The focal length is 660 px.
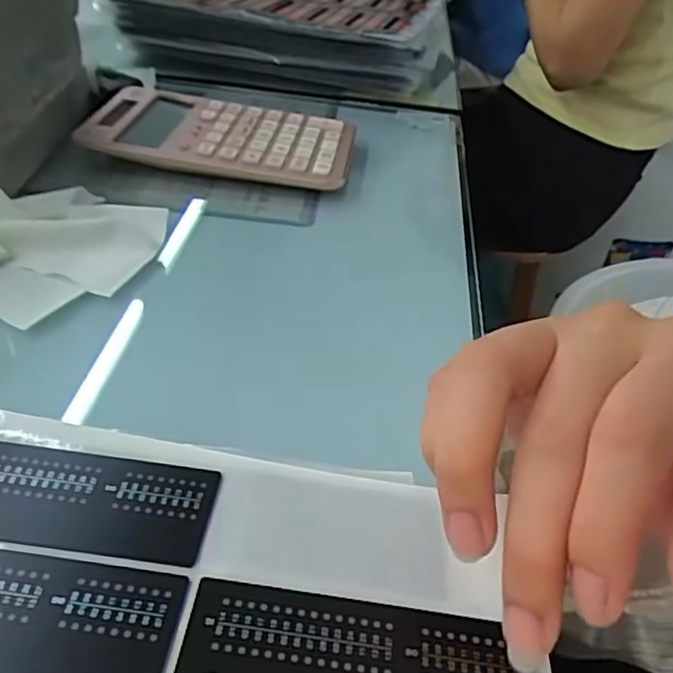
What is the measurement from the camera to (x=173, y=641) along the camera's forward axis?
0.574ft

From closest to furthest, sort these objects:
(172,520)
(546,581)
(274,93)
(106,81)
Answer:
(546,581) < (172,520) < (106,81) < (274,93)

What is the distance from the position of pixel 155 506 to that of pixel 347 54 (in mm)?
445

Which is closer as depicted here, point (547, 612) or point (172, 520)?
point (547, 612)

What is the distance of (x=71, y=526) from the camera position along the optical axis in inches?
7.86

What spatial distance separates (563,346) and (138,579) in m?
0.137

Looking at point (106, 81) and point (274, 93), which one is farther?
point (274, 93)

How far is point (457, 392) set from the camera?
6.52 inches

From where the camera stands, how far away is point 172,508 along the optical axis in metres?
0.208

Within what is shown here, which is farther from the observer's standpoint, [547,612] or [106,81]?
[106,81]

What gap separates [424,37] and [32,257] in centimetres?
36.7

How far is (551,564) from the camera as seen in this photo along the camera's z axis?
157 millimetres

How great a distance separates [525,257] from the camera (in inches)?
40.87

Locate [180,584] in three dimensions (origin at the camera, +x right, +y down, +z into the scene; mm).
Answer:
(-44, 70, 188)

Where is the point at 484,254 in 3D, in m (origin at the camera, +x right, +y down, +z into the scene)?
(0.228, -0.126, 1.015)

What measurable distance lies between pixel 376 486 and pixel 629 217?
3.965ft

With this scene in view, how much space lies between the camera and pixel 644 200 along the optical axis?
4.091ft

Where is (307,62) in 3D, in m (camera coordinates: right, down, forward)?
(-0.025, -0.231, 0.556)

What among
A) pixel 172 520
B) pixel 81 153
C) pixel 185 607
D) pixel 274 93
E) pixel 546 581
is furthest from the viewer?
pixel 274 93

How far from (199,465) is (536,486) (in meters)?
0.113

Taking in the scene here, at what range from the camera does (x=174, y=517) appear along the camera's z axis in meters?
0.206

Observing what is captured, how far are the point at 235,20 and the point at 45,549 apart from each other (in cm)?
46.8

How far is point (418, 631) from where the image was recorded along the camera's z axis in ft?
0.601
